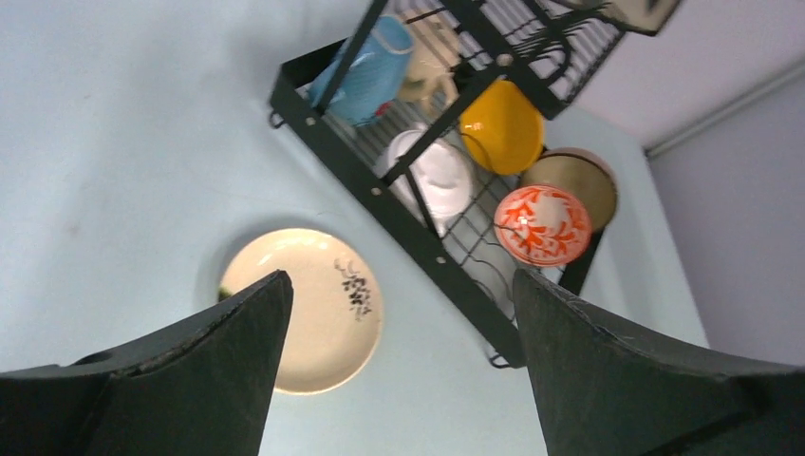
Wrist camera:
Operator: Pushing it away from the image centre, which direction does the red-patterned bowl seen at 543,228 go: left or right?
Robot: Right
Operator: Going by the picture, should the tan bowl seen at 569,168 be shifted right or left to make it more off-centre?
Robot: Right
Operator: Does the left side of the frame lie nearer to the red-patterned bowl seen at 543,228 than the right side does?
Robot: No
